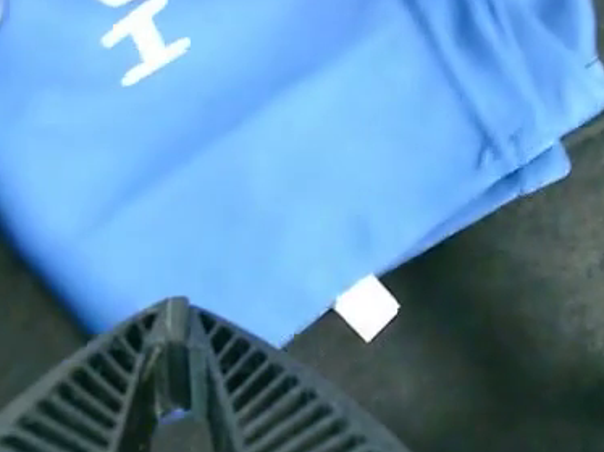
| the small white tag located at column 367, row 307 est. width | 1.6cm. |
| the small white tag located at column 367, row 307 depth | 22.5cm. |
